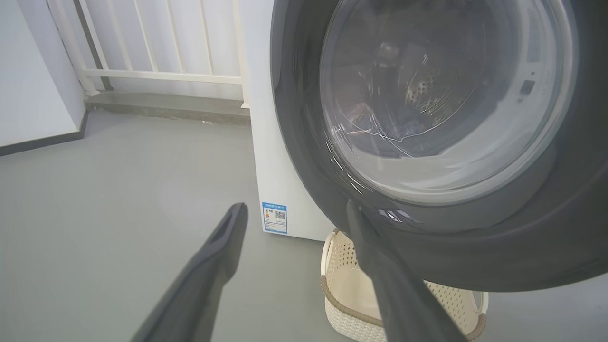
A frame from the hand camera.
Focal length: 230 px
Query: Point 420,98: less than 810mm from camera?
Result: Yes.
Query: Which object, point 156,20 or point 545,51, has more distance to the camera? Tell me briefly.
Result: Farther: point 156,20
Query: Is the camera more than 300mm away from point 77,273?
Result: Yes.
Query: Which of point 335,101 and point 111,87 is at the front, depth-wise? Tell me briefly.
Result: Point 335,101, by the look of it.
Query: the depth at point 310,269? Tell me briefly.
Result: 609mm, roughly.
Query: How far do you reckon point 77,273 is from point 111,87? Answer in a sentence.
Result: The distance is about 1435mm.
